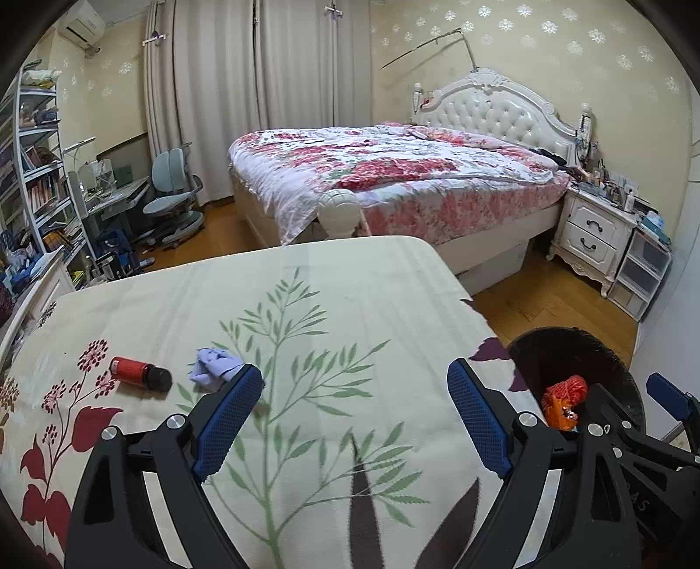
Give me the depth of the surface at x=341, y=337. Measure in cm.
Around 22.9 cm
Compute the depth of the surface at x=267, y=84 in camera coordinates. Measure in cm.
Around 199.0 cm
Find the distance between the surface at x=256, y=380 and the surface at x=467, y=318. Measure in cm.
Around 20.8 cm
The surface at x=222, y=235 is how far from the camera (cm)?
Around 191.6 cm
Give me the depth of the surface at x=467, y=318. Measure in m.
Around 0.246 m
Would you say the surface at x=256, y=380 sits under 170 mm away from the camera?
Yes
